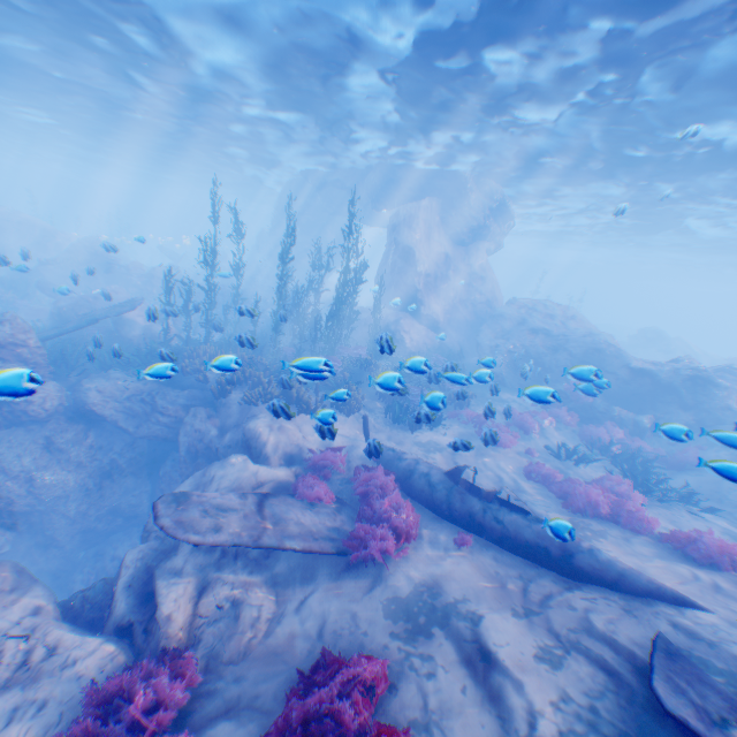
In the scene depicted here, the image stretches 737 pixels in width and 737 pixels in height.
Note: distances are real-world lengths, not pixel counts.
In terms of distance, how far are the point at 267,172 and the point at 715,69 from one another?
32060 mm

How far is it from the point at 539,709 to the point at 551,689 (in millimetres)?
326

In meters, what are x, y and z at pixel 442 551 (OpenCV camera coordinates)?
(1.53, 3.75, 7.57)

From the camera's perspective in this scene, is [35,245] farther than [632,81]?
Yes

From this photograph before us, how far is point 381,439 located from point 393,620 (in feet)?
24.2

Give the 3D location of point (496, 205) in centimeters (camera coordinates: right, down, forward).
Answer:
(881, -1119, 2530)

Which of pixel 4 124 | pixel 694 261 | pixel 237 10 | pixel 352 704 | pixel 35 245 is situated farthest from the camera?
pixel 694 261

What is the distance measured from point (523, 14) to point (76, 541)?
21.3m

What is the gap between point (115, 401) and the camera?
43.6ft

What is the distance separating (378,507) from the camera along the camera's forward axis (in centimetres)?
838

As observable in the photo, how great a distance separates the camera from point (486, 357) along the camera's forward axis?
29.0 ft

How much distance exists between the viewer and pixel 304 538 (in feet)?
23.2

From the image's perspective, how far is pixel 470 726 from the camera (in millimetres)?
4051

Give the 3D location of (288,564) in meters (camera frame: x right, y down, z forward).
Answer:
(-1.64, 4.01, 7.54)

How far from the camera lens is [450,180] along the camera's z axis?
24625mm

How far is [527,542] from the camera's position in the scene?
743 centimetres

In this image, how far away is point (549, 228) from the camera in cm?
3844

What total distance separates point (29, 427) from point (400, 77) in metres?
18.0

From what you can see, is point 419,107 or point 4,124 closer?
point 419,107

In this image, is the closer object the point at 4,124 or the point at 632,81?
the point at 632,81

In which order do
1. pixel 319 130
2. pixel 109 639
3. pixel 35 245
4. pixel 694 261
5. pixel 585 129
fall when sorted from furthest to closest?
pixel 694 261
pixel 35 245
pixel 319 130
pixel 585 129
pixel 109 639

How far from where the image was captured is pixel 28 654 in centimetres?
553

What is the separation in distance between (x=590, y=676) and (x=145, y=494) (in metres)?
14.5
